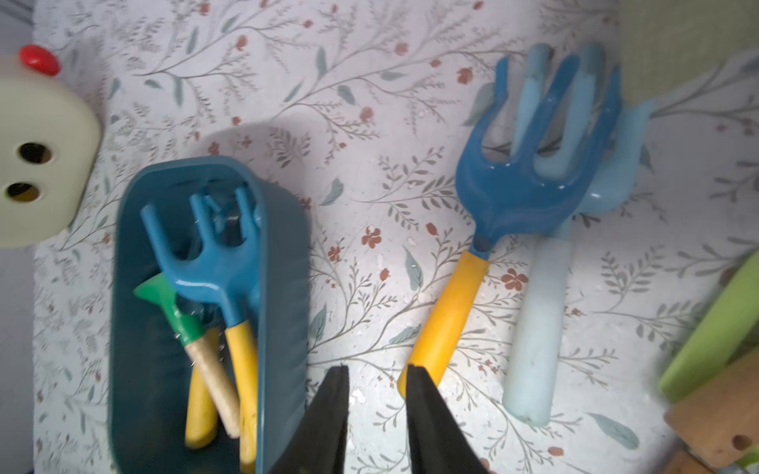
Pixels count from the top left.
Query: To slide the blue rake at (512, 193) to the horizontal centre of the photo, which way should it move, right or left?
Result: Left
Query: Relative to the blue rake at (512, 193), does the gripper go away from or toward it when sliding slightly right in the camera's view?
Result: Toward
